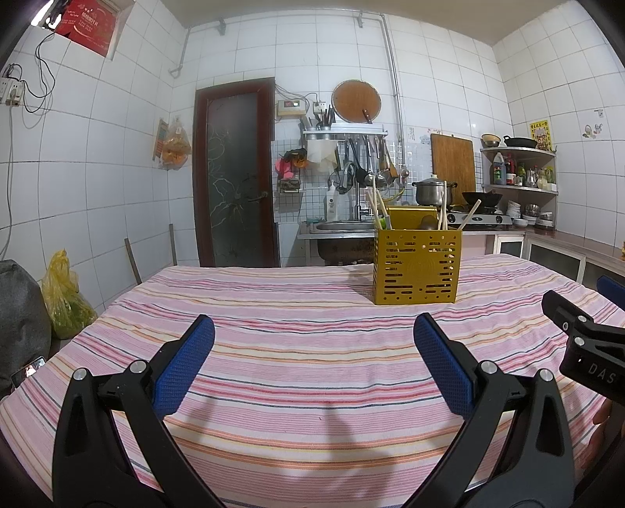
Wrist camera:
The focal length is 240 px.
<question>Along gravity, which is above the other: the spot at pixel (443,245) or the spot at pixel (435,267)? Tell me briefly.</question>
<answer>The spot at pixel (443,245) is higher.</answer>
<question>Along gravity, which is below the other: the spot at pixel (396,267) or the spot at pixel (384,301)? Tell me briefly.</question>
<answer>The spot at pixel (384,301) is lower.</answer>
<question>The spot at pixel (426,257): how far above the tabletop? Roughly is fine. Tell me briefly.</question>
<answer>Its height is 78 millimeters.</answer>
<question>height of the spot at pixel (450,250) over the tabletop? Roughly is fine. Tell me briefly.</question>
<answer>It's 91 millimeters up.</answer>
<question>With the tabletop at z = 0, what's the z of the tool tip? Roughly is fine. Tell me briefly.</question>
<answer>The tips are 122 millimeters up.</answer>
